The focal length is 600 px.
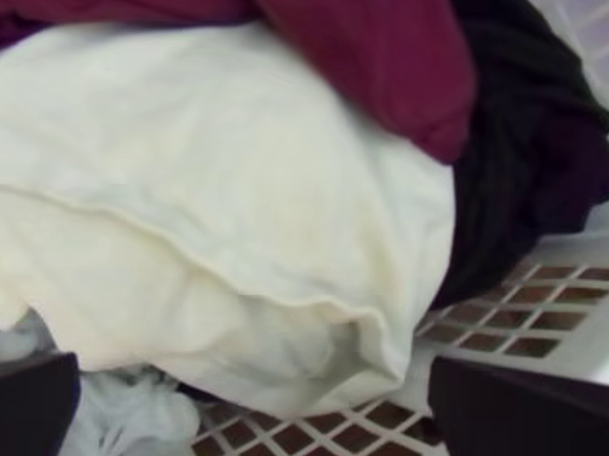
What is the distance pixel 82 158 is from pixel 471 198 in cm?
19.4

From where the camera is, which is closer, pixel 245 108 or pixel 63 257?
pixel 63 257

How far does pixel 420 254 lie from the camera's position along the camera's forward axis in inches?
10.77

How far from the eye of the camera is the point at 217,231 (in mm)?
242

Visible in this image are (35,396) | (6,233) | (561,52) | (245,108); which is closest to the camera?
(35,396)

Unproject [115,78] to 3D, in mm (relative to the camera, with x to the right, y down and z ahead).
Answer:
(-84, -67, 254)

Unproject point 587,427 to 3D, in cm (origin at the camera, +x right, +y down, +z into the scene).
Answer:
(3.5, 2.4, 6.5)

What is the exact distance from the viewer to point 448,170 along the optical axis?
0.29 m

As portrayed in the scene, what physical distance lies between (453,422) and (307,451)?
0.518ft

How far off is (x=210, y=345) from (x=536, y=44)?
261 millimetres

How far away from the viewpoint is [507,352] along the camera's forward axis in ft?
0.87

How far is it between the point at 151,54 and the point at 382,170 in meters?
0.12

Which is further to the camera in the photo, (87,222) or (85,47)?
(85,47)

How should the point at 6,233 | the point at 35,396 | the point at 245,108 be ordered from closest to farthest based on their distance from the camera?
1. the point at 35,396
2. the point at 6,233
3. the point at 245,108

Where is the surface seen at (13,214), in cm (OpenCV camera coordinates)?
(-12.0, -0.6, 22.7)

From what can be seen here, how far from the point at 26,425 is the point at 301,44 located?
0.22 m

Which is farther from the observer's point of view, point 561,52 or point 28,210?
point 561,52

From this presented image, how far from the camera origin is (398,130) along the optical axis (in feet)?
0.88

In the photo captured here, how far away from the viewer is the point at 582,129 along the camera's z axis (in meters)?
0.32

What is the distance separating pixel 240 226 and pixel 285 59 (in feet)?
0.27

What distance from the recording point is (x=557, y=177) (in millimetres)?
320

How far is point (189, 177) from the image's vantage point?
9.61 inches

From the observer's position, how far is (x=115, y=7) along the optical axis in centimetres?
25.7
